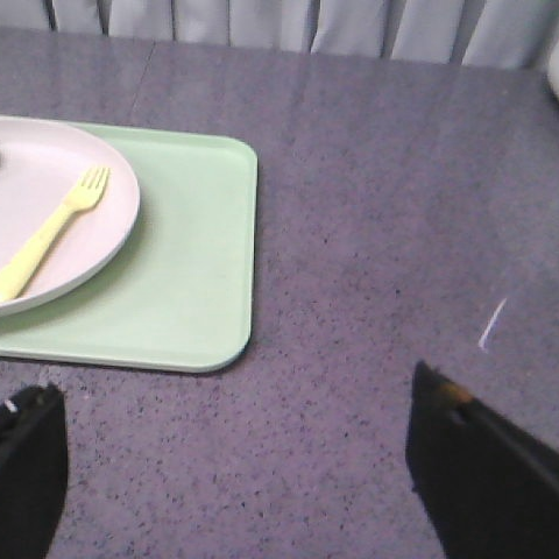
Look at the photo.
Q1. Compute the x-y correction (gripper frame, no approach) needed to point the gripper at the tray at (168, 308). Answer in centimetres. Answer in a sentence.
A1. To center the tray at (168, 308) on the tool axis, the gripper moves 4.2 centimetres to the left and 9.3 centimetres down.

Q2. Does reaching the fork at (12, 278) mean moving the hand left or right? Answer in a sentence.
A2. The fork at (12, 278) is positioned to the gripper's left.

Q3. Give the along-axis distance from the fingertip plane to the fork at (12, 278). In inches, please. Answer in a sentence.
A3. Looking down the gripper's axis, the fingertips are behind the fork at (12, 278) by 10.5 inches.

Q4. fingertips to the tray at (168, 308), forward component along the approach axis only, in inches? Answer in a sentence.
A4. The along-axis distance from the fingertips to the tray at (168, 308) works out to 10.1 inches.

